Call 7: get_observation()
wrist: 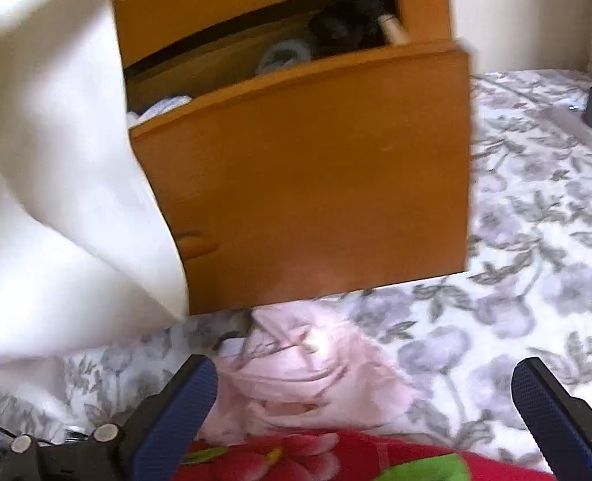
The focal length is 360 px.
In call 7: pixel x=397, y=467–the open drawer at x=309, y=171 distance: 5.6 inches.
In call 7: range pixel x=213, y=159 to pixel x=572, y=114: 21.5 inches.
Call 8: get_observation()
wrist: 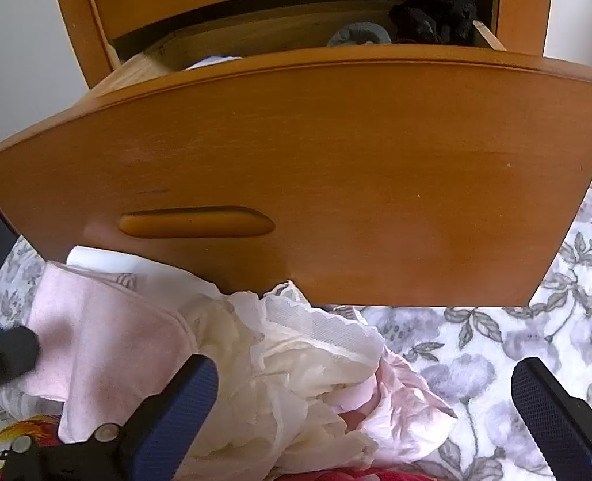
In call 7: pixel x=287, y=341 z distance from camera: 9.5 inches.
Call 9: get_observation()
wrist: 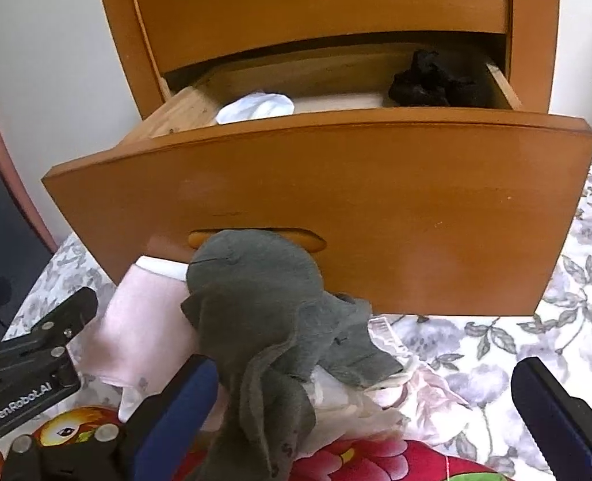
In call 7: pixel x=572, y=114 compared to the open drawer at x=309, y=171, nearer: The open drawer at x=309, y=171.
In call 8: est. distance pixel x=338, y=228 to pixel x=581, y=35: 27.4 inches.
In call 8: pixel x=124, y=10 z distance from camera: 10.7 inches.
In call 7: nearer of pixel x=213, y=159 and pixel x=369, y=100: Pixel x=369, y=100.
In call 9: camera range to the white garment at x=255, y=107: 15.1 inches.
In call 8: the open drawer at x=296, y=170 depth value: 5.4 inches.
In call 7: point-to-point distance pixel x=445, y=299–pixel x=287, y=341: 7.2 inches.
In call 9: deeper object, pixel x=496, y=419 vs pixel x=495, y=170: Pixel x=496, y=419.
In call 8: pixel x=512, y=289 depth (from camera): 6.5 inches.
